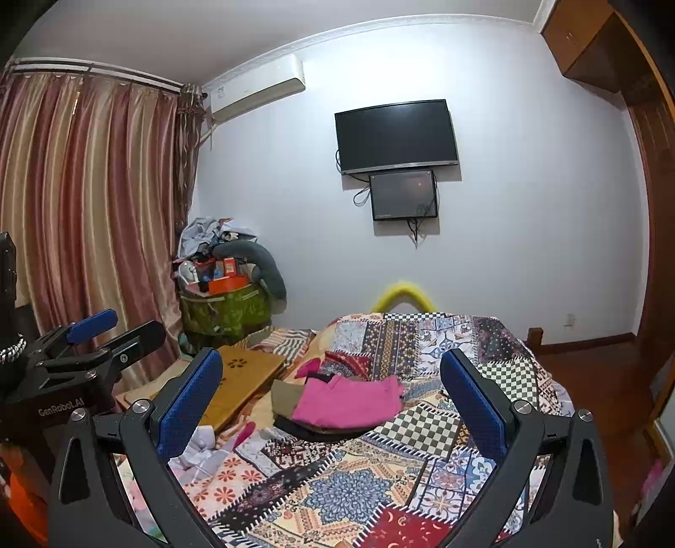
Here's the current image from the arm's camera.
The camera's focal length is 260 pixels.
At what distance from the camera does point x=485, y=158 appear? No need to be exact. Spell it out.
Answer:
Four feet.
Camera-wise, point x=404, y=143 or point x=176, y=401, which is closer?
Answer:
Point x=176, y=401.
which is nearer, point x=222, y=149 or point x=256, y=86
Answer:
Point x=256, y=86.
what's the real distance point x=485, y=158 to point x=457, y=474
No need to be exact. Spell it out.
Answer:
Five feet.
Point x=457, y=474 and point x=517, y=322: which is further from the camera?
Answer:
Point x=517, y=322.
